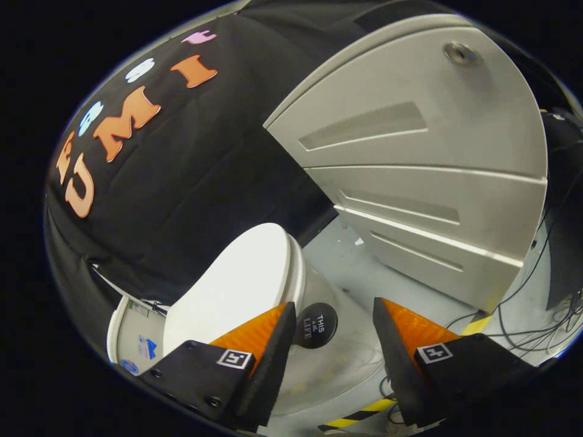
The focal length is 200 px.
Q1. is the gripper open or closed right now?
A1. open, fingers apart

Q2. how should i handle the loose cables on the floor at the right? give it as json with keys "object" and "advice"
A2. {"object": "loose cables", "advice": "lift them gently without yanking, and keep them clear of anything that could snag them"}

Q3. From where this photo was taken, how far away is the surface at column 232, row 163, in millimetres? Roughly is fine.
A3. ~956mm

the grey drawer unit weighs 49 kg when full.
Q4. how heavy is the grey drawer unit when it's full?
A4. 49 kg

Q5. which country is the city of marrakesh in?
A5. marrakesh is in morocco.

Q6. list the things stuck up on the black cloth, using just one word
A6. letters

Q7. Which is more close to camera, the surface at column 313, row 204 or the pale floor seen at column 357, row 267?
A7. The pale floor seen at column 357, row 267

